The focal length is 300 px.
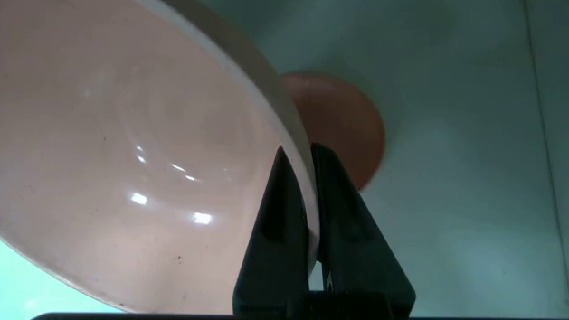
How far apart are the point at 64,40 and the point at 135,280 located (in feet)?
0.398

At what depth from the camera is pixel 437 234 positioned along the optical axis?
223 mm

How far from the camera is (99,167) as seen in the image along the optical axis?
15.9 cm

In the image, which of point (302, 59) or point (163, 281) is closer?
point (163, 281)

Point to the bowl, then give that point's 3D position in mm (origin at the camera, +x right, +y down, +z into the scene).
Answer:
(131, 178), at (-87, 11, 165)

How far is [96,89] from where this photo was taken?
144mm

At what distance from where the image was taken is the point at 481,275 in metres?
0.202

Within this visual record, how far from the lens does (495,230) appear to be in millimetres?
218

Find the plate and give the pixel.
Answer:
(344, 124)

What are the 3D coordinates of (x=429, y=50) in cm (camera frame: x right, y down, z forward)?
(17.4, -13.2, 34.9)

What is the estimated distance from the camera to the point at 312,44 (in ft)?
1.289

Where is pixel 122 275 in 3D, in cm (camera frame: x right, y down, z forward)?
(-8.6, 6.2, 15.4)

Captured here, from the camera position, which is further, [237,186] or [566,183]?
[566,183]

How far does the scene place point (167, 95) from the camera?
5.61 inches

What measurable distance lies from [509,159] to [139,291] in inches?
11.64

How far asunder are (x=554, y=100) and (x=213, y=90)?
10.84 inches

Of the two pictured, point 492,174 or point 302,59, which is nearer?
point 492,174

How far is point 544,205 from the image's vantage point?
0.727 ft

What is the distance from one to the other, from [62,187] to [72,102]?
45 millimetres
